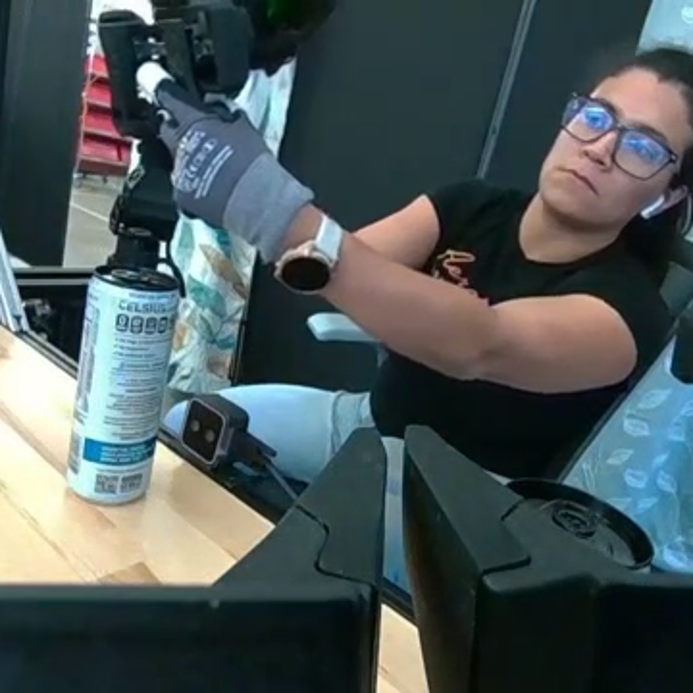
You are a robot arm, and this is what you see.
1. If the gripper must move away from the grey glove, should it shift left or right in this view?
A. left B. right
B
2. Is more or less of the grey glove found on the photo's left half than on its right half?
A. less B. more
B
